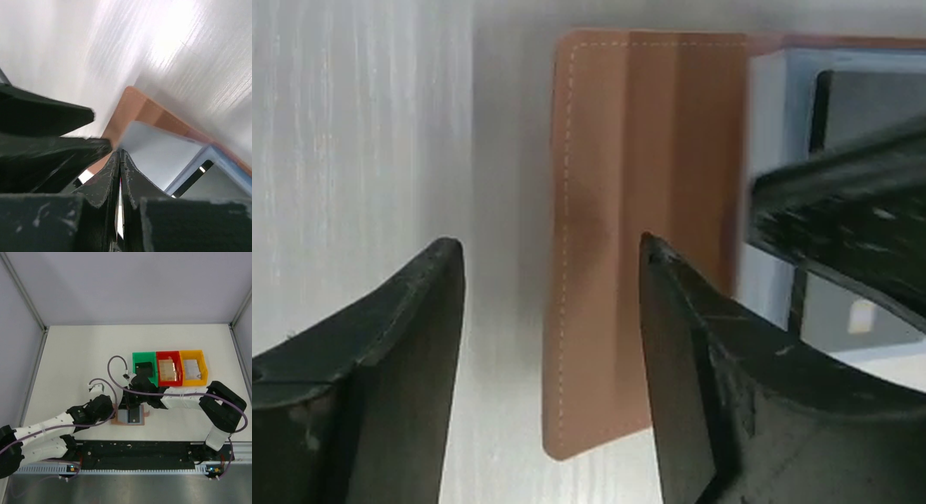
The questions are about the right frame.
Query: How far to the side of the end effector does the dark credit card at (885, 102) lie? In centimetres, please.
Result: right: 9.8
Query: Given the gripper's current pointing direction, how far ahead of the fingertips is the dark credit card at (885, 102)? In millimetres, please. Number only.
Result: 60
